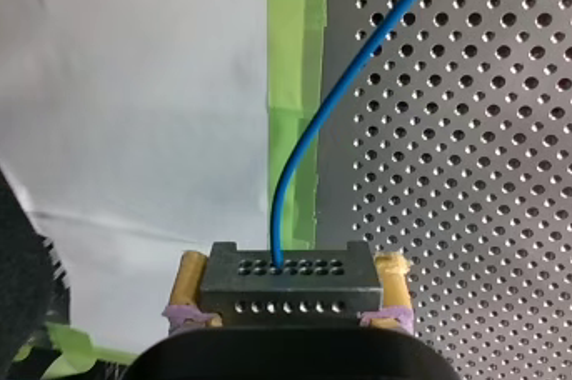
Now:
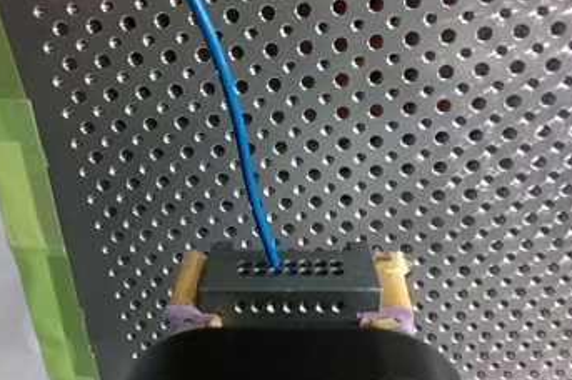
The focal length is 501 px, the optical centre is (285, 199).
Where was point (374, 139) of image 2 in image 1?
out of view
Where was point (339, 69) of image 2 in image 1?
out of view
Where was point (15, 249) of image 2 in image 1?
[271, 109]
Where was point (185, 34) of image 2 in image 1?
out of view
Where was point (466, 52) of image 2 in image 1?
out of view
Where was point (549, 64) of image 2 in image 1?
out of view
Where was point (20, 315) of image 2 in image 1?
[258, 175]
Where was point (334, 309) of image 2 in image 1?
moved
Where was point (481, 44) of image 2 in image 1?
out of view
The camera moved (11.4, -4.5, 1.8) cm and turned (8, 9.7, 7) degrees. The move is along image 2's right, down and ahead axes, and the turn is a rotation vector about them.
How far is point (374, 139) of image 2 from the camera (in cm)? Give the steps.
In image 1: out of view, so can't triangulate
Estimated depth ~ 31.8 cm
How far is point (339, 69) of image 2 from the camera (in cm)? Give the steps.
In image 1: out of view, so can't triangulate
Estimated depth ~ 29.3 cm
